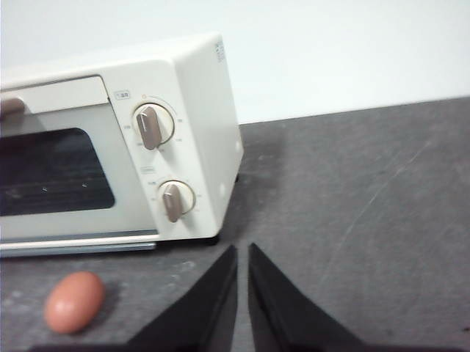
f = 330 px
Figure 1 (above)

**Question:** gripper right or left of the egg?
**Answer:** right

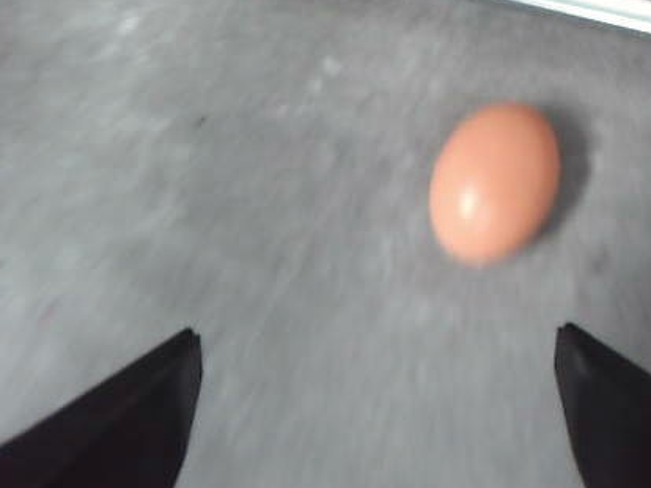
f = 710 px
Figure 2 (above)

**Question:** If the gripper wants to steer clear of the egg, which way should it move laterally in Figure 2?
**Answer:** left

